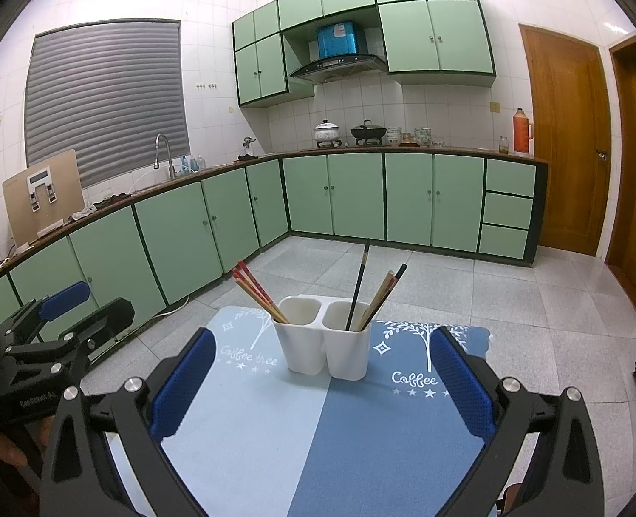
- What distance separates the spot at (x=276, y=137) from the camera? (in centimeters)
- Around 271.4 cm.
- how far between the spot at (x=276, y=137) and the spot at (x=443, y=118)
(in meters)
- 1.802 m
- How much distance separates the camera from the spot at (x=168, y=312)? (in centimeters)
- It's roughly 148.6 cm from the lens.
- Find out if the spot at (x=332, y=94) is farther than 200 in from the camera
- no
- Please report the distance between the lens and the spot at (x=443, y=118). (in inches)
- Close to 70.4 in.
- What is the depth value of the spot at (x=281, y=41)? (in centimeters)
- 171.9 cm or so.
